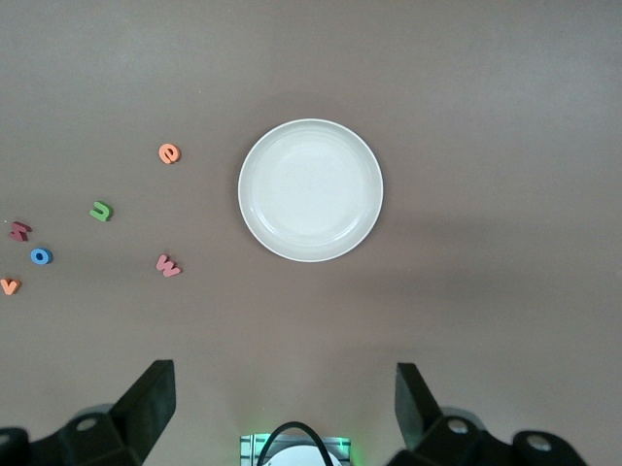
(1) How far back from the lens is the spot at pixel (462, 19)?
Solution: 47.9cm.
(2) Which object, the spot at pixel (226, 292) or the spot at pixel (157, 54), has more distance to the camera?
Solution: The spot at pixel (226, 292).
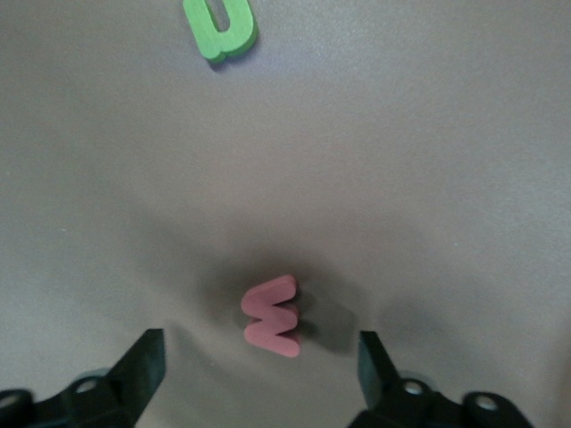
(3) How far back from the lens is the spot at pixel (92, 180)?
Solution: 15.1cm.
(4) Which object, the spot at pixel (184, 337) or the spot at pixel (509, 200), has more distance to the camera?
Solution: The spot at pixel (184, 337).
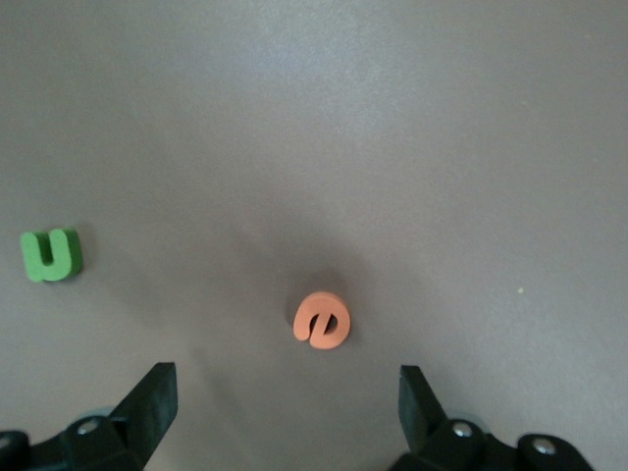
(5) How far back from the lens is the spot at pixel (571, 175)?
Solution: 16.9cm.
